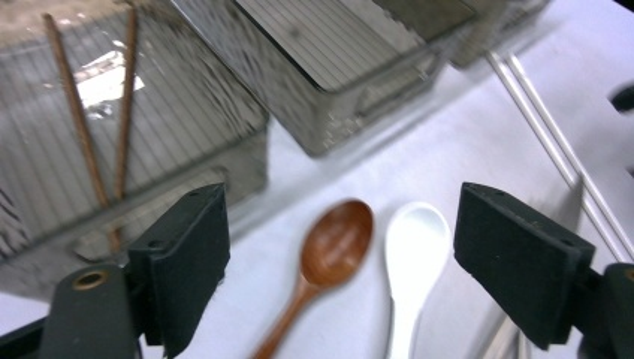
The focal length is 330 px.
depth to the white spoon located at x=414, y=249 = 9 in.
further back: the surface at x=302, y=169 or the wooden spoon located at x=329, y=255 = The surface at x=302, y=169.
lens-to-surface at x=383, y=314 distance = 8 in.
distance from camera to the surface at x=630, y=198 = 11 in.
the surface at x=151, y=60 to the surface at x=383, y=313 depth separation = 3 in.
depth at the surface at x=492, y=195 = 3 in.
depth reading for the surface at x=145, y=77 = 11 in.
